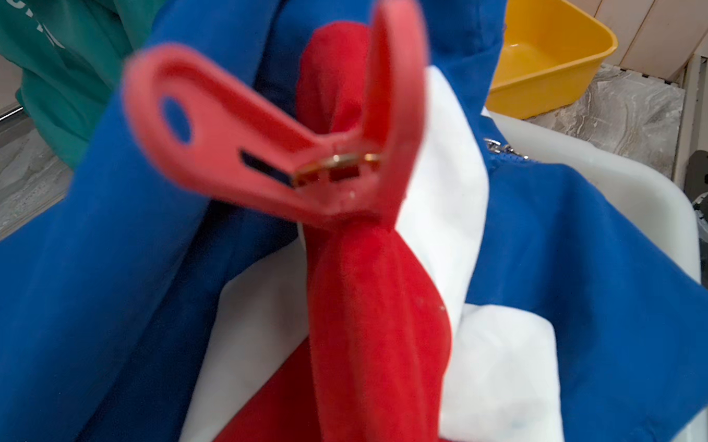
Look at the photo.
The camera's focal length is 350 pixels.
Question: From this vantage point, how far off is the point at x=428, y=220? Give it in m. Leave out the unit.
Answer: 0.099

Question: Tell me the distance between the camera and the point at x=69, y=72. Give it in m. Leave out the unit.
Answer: 0.304

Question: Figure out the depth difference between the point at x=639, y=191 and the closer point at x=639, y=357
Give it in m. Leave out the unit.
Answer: 0.087

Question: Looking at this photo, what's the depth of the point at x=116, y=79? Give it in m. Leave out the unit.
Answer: 0.252

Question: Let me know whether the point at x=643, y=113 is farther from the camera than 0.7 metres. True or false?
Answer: False.

